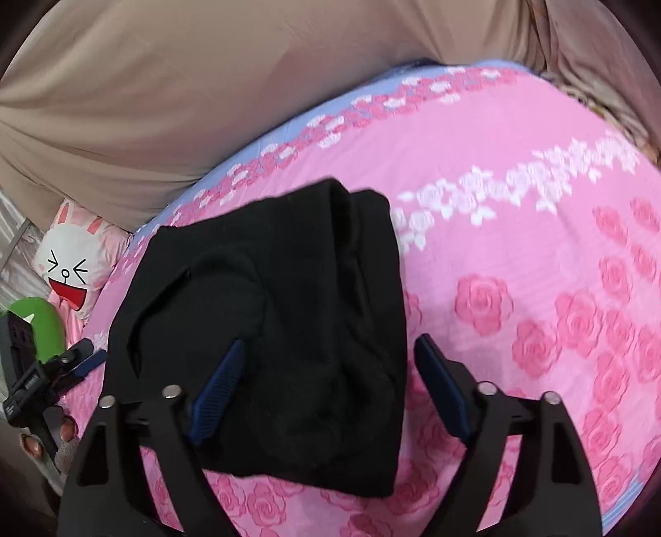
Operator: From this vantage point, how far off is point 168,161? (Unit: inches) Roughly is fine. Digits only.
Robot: 19
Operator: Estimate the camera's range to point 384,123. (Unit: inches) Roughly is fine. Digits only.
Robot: 12
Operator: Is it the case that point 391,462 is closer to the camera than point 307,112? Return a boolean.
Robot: True
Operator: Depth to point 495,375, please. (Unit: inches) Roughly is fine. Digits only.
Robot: 4
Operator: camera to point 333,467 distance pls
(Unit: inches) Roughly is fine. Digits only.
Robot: 4
